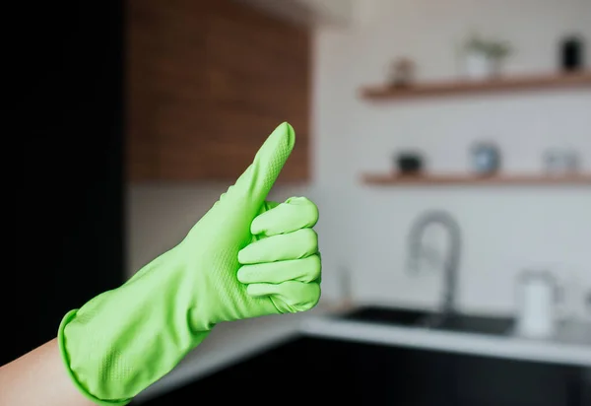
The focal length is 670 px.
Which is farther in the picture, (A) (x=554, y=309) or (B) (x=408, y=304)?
(B) (x=408, y=304)

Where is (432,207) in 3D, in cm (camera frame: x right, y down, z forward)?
(65, 2, 319)

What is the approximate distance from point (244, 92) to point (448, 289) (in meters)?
1.23

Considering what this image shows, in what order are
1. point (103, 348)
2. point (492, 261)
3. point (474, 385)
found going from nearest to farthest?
1. point (103, 348)
2. point (474, 385)
3. point (492, 261)

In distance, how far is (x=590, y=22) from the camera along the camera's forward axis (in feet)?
9.41

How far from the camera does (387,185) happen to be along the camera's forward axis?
3.29 m

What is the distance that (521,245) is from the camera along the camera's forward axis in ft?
9.86

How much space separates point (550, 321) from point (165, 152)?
1587 mm

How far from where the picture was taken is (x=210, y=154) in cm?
248

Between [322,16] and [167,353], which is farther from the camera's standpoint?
[322,16]

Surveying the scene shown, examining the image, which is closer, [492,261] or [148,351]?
[148,351]

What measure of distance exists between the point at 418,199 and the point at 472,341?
914mm

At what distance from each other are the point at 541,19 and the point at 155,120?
1805 mm

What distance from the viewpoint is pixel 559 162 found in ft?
9.24

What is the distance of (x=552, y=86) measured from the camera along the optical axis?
290 cm

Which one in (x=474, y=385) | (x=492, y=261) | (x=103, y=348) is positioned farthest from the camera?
(x=492, y=261)

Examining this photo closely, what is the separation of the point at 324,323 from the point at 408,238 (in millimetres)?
717

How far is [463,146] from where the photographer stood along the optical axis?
312 cm

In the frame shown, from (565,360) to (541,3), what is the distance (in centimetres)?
156

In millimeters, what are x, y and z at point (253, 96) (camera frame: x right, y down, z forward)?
(-172, -438, 2746)

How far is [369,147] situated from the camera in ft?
10.9

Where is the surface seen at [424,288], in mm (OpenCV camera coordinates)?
(617, 409, 3213)

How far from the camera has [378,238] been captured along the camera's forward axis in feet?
10.9
